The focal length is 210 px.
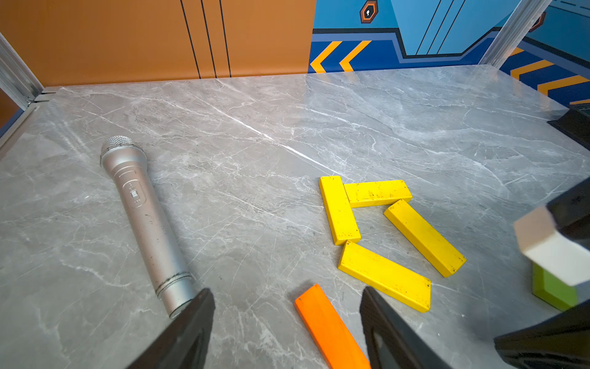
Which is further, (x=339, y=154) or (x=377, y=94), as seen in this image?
(x=377, y=94)

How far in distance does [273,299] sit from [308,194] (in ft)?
0.430

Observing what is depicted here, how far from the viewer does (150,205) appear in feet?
0.757

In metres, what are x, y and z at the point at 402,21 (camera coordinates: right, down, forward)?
(0.290, -0.380, 0.527)

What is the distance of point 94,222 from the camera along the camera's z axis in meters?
0.248

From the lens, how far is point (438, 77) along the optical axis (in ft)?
1.812

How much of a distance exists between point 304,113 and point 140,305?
0.365 meters

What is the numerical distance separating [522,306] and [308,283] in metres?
0.229

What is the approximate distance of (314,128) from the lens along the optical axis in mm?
384

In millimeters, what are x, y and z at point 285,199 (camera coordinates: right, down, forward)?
(-4, 25, 285)

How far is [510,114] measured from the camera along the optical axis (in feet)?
1.506

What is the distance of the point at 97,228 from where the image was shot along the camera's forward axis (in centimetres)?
24.4

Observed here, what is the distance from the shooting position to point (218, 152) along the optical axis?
0.332m

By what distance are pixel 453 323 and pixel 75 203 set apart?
17.83 inches

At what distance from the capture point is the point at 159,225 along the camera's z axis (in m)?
0.220

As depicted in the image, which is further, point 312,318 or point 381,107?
point 381,107

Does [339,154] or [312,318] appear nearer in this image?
[312,318]

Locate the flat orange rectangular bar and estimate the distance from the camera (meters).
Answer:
(331, 329), 0.190 meters
